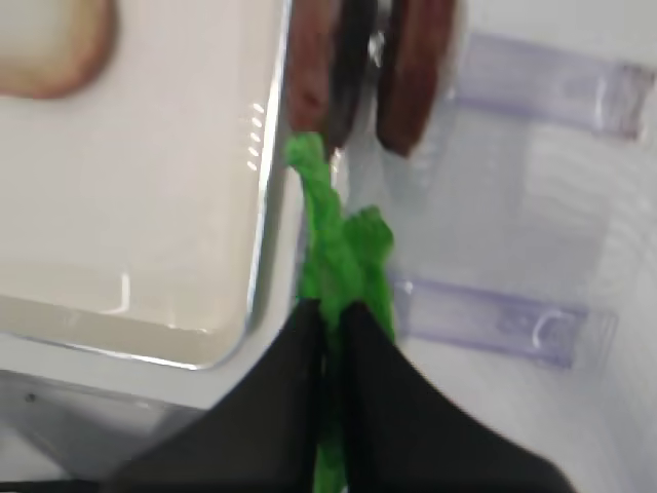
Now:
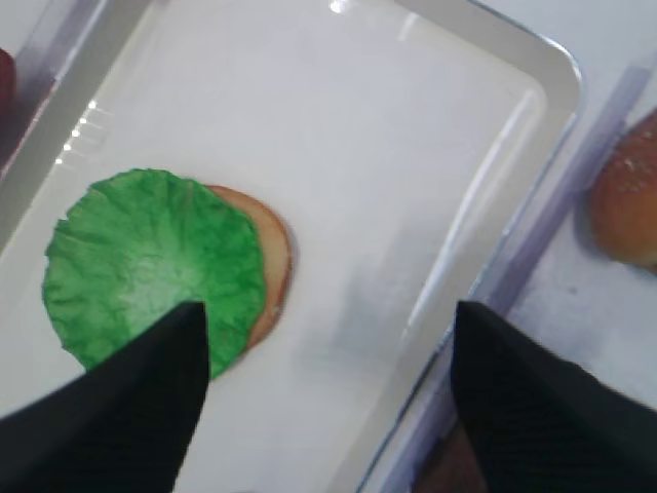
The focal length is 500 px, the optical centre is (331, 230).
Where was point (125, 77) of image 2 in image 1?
out of view
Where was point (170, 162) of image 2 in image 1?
out of view
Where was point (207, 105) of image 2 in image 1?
out of view
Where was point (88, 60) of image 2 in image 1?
out of view
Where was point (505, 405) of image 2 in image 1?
on the gripper
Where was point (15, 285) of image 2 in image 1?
out of view
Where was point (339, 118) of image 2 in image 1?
out of view
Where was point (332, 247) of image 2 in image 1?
out of view
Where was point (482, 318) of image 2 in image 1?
on the gripper
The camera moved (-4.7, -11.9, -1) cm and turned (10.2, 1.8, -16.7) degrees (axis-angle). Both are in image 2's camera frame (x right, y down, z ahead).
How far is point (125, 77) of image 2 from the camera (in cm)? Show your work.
In image 1: out of view, so can't triangulate
Depth: about 27.8 cm
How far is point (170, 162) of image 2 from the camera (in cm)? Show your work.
In image 1: out of view, so can't triangulate
Depth: about 27.8 cm
